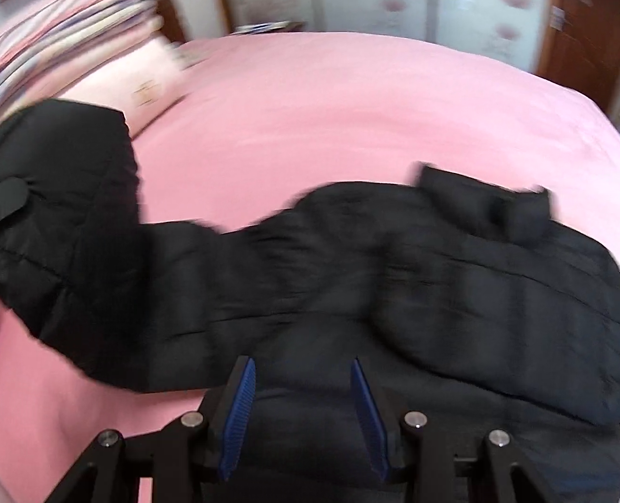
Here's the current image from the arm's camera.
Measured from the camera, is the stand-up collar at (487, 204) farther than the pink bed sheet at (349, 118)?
nope
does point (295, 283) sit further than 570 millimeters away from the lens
nope
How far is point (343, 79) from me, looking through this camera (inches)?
26 inches
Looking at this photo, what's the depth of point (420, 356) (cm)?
22 centimeters
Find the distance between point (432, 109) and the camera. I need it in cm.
55 centimeters
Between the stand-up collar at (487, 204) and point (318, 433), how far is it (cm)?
33 centimeters
